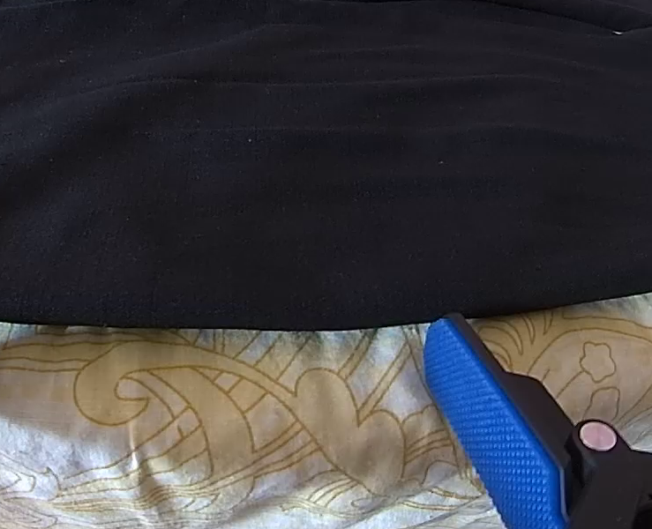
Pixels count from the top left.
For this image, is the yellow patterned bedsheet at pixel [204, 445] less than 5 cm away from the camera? Nope.
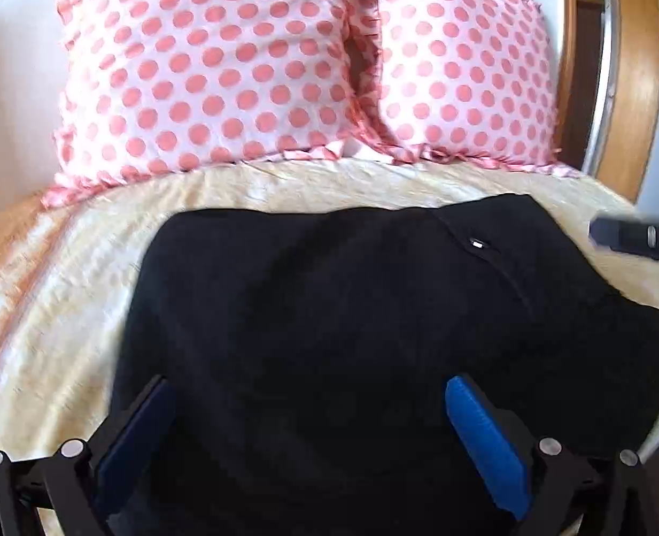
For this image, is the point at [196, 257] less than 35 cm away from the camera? Yep.
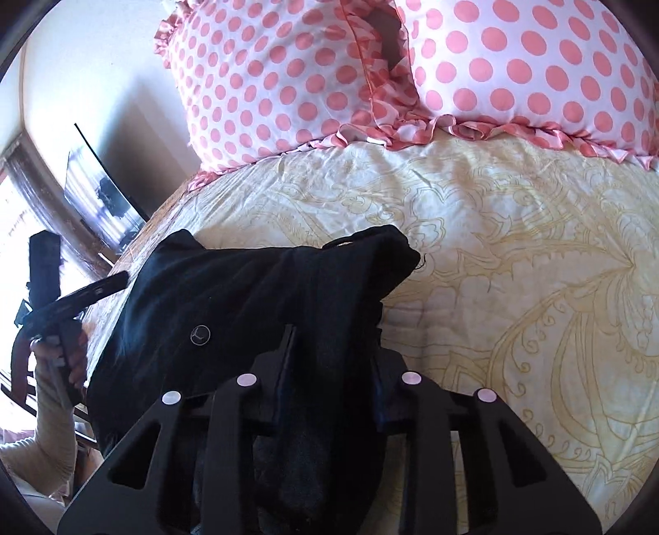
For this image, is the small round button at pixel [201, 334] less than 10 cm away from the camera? Nope.
